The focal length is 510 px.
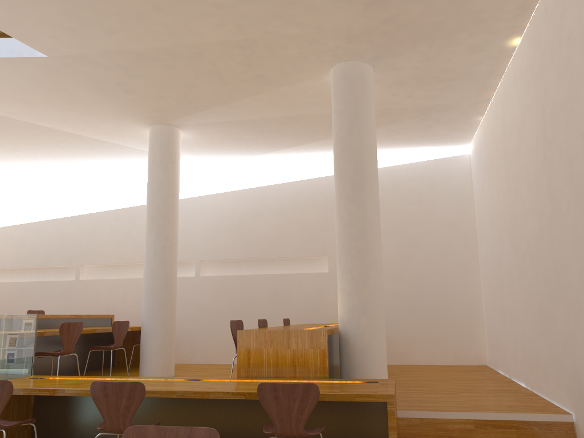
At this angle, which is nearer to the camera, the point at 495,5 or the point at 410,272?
the point at 495,5

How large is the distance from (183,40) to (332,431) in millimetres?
3633

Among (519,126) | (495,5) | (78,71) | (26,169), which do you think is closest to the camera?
(495,5)

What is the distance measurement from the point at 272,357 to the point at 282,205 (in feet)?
14.0

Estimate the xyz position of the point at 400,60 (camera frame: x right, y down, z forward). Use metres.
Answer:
(1.05, -1.54, 4.91)

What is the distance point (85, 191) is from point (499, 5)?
296 inches

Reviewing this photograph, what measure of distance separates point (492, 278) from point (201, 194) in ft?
15.8

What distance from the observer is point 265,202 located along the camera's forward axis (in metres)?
8.27

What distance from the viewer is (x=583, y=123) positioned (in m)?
3.17

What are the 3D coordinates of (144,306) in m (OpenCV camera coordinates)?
(-1.86, 1.10, 6.37)

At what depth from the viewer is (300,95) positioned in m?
5.78

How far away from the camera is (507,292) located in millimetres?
5601

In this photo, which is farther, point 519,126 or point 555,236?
point 519,126

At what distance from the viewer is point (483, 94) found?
5.76 m

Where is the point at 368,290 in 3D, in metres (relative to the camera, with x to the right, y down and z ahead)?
(0.68, 0.64, 4.52)

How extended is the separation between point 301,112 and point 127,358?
4570 millimetres

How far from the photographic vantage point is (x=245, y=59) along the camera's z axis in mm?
4979

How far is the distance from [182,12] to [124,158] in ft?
14.7

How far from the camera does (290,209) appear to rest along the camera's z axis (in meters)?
8.16

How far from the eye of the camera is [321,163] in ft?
27.3

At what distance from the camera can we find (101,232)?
8.78 m

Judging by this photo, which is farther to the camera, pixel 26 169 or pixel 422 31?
pixel 26 169

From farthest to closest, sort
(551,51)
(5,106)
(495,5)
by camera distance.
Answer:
(5,106)
(495,5)
(551,51)
